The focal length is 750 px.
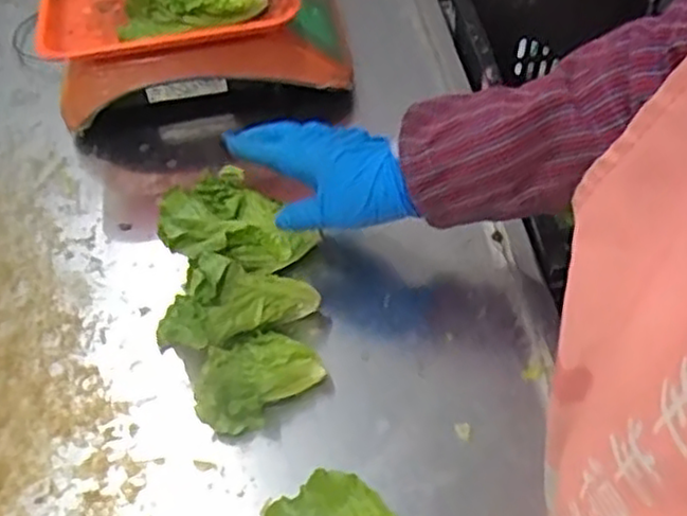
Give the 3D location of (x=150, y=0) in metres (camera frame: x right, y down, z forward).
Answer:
(-0.166, -0.220, 0.666)

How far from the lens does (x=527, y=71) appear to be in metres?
0.933

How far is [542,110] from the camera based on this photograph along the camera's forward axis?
1.606ft

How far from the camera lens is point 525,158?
1.650 ft

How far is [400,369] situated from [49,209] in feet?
1.215

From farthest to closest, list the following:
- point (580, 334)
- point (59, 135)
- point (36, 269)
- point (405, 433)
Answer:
point (59, 135) > point (36, 269) > point (405, 433) > point (580, 334)

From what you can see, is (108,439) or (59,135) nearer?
(108,439)

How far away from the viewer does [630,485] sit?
229 mm

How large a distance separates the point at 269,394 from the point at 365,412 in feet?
0.242

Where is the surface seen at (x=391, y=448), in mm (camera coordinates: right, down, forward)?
(35, 139, 539)

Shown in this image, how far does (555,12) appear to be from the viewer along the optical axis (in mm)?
874

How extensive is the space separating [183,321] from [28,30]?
1.630 ft

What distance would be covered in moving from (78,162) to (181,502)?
0.387 metres

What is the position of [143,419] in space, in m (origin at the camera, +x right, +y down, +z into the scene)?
(-0.154, 0.125, 0.571)

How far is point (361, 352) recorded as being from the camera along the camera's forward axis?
23.87 inches

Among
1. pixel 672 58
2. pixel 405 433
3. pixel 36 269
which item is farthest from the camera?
pixel 36 269

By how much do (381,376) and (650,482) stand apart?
1.223ft

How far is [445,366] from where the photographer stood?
58.4 cm

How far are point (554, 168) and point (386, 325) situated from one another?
19.9cm

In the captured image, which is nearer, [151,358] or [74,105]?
[151,358]

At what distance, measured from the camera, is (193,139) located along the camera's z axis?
0.812 m

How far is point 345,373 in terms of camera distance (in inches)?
23.32

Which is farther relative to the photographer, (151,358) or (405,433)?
(151,358)
